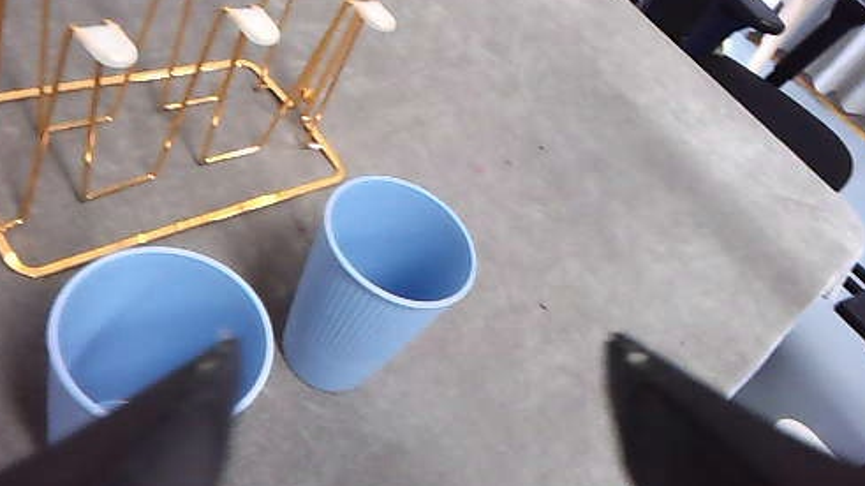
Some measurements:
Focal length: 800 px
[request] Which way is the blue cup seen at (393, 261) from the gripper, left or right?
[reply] Left
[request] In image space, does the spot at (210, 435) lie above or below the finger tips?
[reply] Below
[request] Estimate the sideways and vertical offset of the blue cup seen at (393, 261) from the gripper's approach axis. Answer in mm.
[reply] 17 mm left, then 117 mm down
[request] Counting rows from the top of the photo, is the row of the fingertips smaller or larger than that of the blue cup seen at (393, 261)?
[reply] Larger
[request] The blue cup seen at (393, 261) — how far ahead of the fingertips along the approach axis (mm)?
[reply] 294 mm
